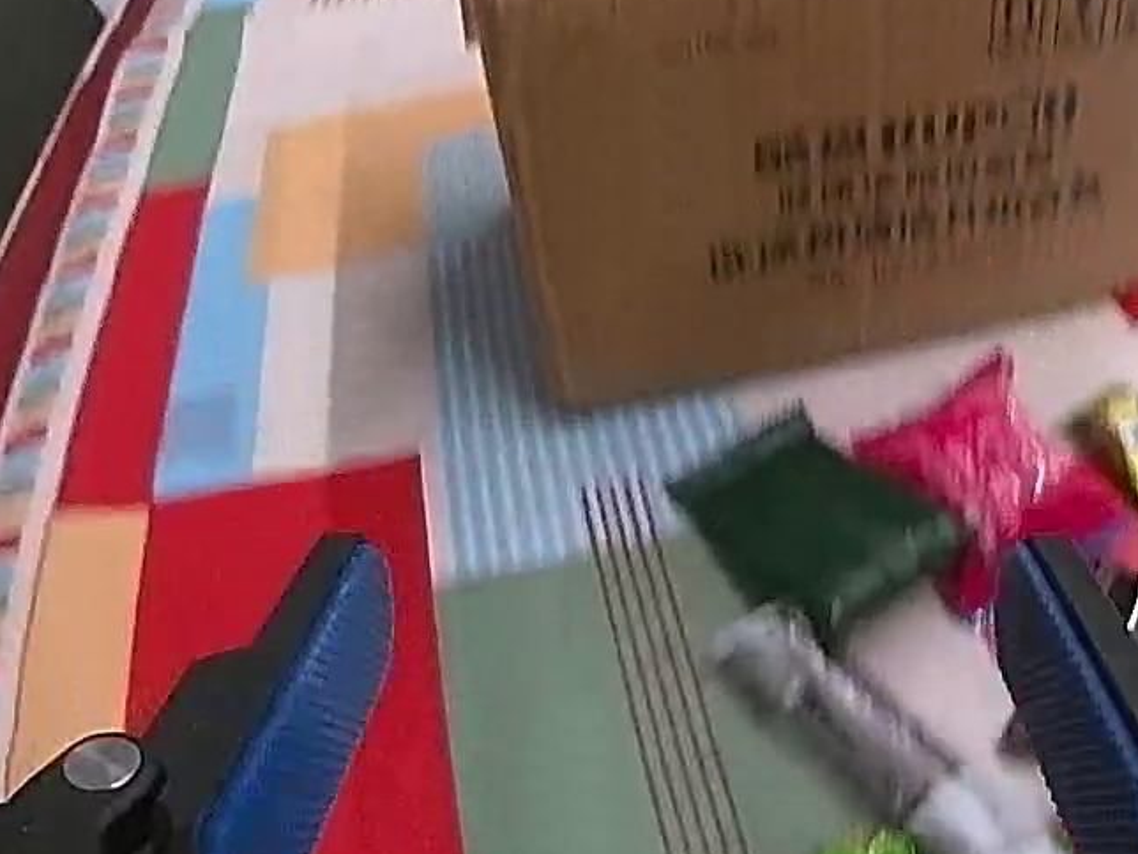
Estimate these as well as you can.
Is the arm less likely to bump nearby things while moving the cardboard box at x=886, y=69 than while moving the dark green packet at x=817, y=533?
Answer: no
To slide the cardboard box at x=886, y=69 toward the centre of the photo, which side of it should you push on, right or left?
Answer: right
Set down on a tray, which would leave more free space on it, the dark green packet at x=817, y=533 or the cardboard box at x=886, y=69?
Answer: the dark green packet
